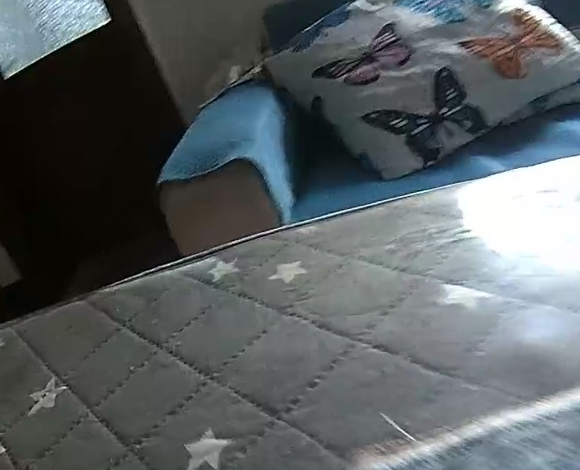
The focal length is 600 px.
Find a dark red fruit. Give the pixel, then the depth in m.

This image doesn't seem to have a dark red fruit in it.

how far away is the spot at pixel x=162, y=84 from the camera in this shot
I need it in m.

1.826 m.

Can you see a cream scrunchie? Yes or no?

No.

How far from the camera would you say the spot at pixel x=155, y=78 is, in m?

1.813 m.

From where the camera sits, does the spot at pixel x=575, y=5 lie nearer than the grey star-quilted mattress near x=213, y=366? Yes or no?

No.

